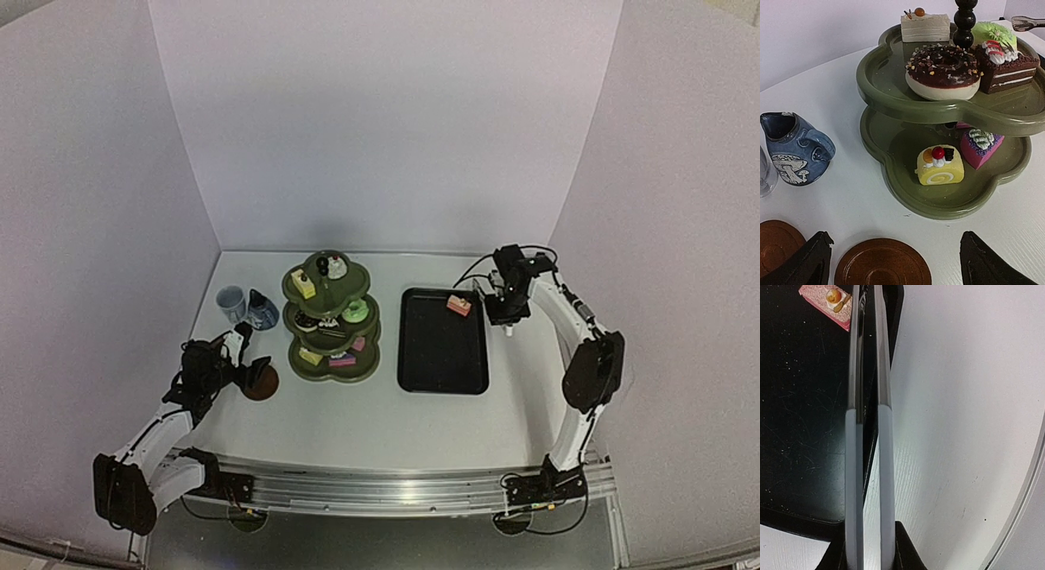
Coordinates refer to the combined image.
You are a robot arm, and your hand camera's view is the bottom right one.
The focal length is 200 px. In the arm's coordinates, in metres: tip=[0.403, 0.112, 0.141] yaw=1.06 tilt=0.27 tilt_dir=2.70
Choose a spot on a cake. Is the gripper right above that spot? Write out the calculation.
Cake: at (834, 301)
Where the gripper would land: (873, 455)
Error right in the image ≈ -0.034 m
Error up in the image ≈ 0.151 m
Image right, in the arm's axes = (cos(yaw), sin(yaw)) = (cos(1.06), sin(1.06)) = (0.489, 0.872)
Image up, in the arm's axes = (-sin(yaw), cos(yaw)) = (-0.872, 0.489)
Move = error right × image right + error up × image up = -0.034 × (0.489, 0.872) + 0.151 × (-0.872, 0.489) = (-0.148, 0.044) m
Target = tip + move = (0.403, 0.112) + (-0.148, 0.044) = (0.255, 0.156) m
Distance to move = √((-0.148)² + 0.044²) = 0.154 m
Lined up (within 0.02 m)? 0.154 ≥ 0.02, so no
